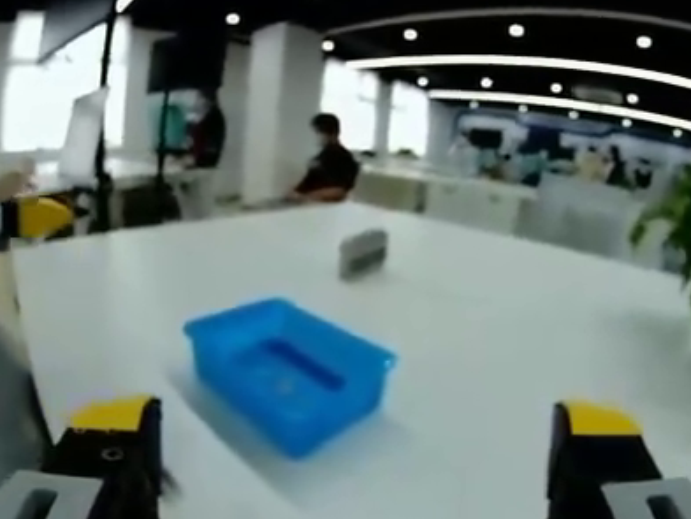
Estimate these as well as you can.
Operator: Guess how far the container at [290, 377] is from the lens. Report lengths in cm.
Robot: 35
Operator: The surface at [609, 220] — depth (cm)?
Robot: 129
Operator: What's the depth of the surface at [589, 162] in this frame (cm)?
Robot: 403
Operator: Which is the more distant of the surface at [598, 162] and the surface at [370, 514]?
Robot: surface at [598, 162]
